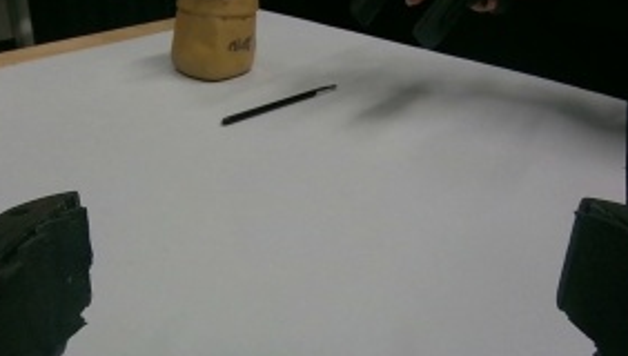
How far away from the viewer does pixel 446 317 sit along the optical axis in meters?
0.23

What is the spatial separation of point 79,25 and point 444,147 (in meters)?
2.50

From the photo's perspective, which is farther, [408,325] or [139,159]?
[139,159]

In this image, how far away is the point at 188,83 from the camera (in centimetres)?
44.7

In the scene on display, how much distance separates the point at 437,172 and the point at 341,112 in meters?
0.11

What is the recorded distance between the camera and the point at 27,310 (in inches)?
2.64

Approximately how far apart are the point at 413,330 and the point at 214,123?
23.0cm

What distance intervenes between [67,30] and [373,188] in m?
2.51

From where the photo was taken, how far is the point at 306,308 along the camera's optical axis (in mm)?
223

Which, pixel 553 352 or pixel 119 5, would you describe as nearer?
pixel 553 352

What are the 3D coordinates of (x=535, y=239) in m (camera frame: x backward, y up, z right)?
(-0.302, -0.037, 0.134)

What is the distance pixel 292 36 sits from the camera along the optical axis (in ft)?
2.10

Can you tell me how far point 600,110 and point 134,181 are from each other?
1.595 ft

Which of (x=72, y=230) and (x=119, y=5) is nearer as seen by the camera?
(x=72, y=230)

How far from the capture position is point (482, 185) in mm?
353

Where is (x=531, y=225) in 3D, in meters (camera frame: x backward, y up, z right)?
(-0.314, -0.031, 0.137)

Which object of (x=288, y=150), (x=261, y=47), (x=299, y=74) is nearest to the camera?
(x=288, y=150)

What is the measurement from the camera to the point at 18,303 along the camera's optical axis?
65 millimetres

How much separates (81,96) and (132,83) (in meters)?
0.05

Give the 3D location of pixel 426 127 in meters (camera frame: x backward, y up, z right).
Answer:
(-0.431, 0.043, 0.097)

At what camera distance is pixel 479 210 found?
0.32 m

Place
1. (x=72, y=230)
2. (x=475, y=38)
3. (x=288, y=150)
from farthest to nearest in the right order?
(x=475, y=38)
(x=288, y=150)
(x=72, y=230)

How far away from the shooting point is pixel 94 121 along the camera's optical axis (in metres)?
0.36
